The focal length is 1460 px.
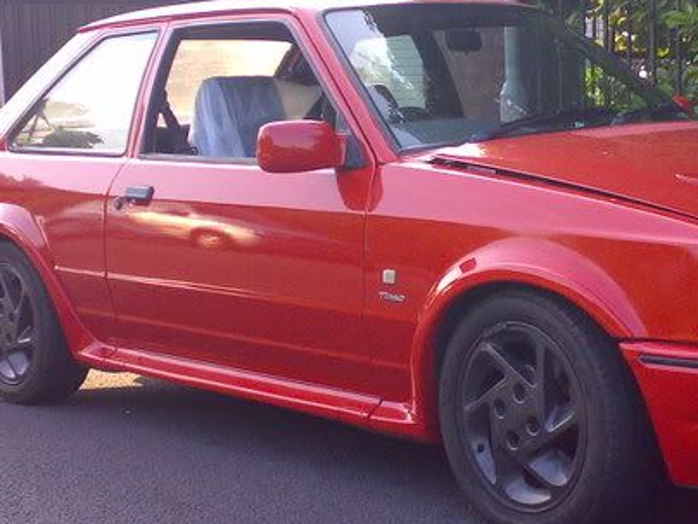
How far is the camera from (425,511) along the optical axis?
4.73 meters

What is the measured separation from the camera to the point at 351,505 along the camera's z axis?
4841 millimetres

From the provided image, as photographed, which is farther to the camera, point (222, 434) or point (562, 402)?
point (222, 434)

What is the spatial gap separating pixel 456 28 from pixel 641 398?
1.87 m

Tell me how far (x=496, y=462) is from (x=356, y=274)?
756mm

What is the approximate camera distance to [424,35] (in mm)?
5173

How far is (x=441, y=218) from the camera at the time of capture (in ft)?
14.3

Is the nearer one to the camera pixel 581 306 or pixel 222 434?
pixel 581 306

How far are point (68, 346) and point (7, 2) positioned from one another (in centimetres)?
984

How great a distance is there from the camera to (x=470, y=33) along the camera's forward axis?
210 inches

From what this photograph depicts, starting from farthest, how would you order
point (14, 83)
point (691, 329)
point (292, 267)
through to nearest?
point (14, 83), point (292, 267), point (691, 329)

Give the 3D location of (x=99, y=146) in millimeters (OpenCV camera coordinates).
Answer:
(-1006, -470, 6001)

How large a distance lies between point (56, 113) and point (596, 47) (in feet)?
7.71

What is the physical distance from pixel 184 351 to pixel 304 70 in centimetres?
117

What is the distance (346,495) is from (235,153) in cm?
128

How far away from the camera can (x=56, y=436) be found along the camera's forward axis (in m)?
6.04

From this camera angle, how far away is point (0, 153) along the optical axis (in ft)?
21.6

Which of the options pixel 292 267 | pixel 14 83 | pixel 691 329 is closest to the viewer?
pixel 691 329

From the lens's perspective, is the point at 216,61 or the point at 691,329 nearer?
the point at 691,329

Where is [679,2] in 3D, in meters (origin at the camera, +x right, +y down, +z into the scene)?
(1.94, -1.52, 8.42)

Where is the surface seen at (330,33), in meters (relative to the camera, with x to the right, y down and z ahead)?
(-0.06, -0.79, 5.05)

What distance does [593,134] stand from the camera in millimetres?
4809

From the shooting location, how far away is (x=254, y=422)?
6137 millimetres
